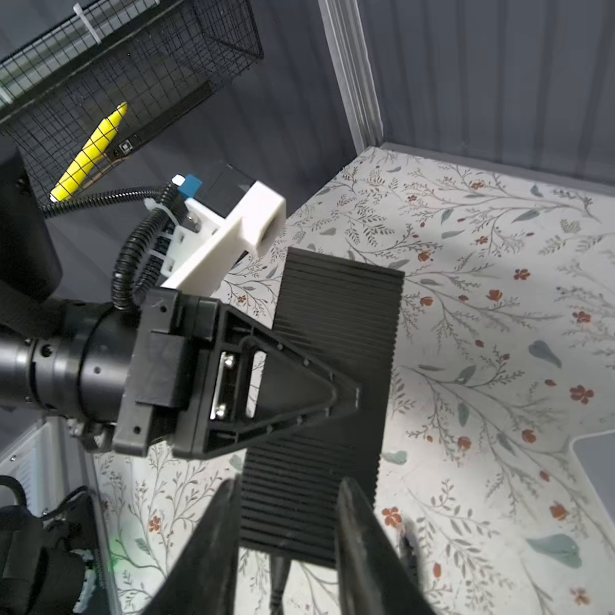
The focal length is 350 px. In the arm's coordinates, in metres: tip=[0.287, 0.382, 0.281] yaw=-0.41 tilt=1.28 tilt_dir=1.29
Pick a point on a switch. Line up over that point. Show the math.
Switch: pixel (336, 319)
Spot straight below the gripper: (416, 606)
Gap right in the image ≈ 0.012 m (measured parallel to the ground, though from here the point appears left of the landing spot)
Gap up in the image ≈ 0.090 m
Image right, in the arm's axes = (cos(yaw), sin(yaw)) = (cos(-0.41), sin(-0.41)) = (0.917, -0.399)
Image up, in the arm's axes = (-sin(yaw), cos(yaw)) = (0.399, 0.917)
Move = gap right · image right + gap up · image up = 0.012 · (0.917, -0.399) + 0.090 · (0.399, 0.917) = (0.047, 0.078) m
New position = tip + move = (0.287, 0.382) + (0.047, 0.078) = (0.334, 0.460) m
Distance to move = √(0.047² + 0.078²) = 0.091 m
Lined up to begin with (within 0.02 m)? 0.091 ≥ 0.02, so no
